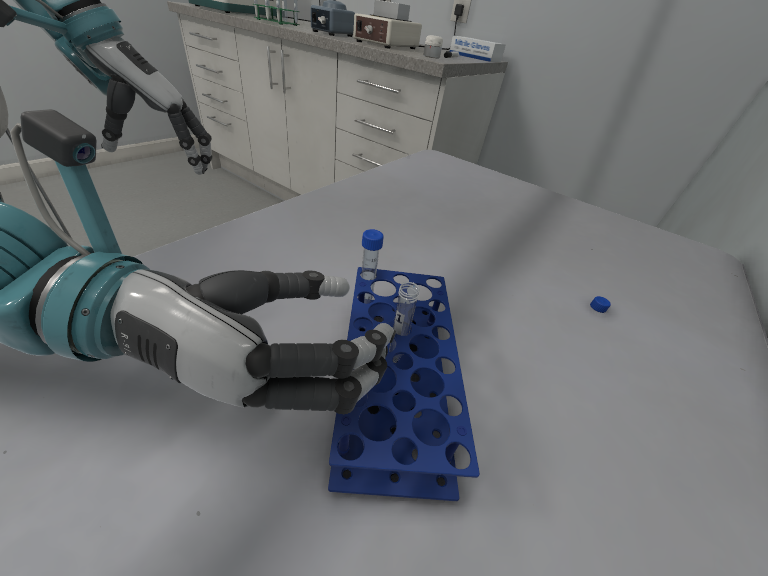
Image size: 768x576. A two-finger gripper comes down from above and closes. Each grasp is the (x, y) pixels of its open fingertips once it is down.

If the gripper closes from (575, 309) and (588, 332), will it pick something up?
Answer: No

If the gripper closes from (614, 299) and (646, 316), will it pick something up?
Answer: No

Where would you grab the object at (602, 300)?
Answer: [[583, 298], [614, 315]]

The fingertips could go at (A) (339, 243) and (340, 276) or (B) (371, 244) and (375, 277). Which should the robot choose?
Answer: B

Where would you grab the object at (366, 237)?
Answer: [[350, 257], [390, 262]]

